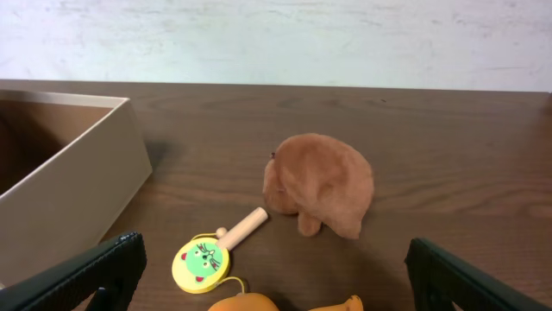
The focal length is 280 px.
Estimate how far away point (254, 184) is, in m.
0.34
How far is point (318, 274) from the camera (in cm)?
24.4
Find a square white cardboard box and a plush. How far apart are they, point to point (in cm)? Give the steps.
Square white cardboard box: at (65, 201), depth ≈ 22.8 cm
Plush: at (319, 181), depth ≈ 24.6 cm
Gap across the image ≈ 21.1 cm
Depth gap = 24.6 − 22.8 = 1.8 cm
Total distance = √(gap across the image² + depth gap²) = √(21.1² + 1.8²) = 21.2 cm
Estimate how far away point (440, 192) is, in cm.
32.8
